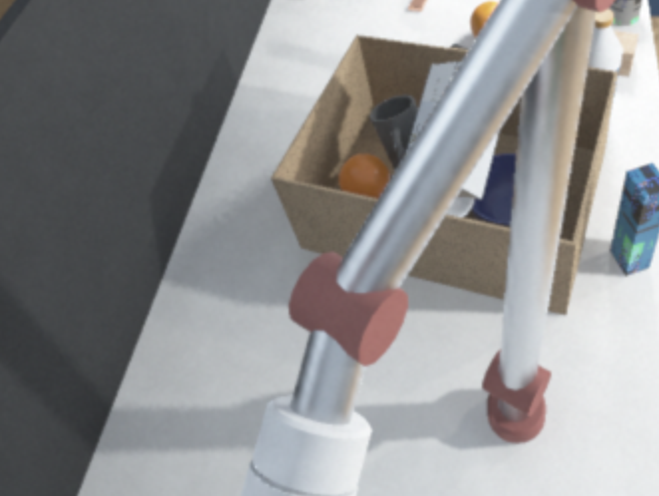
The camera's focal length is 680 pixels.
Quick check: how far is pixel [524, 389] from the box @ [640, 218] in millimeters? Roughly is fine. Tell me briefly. Between pixel [524, 389] and the box @ [640, 218], the distance is 260 mm.
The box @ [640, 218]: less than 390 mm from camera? nope
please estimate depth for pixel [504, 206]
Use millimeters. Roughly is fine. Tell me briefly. The camera is separated from pixel [504, 206] by 1003 mm.
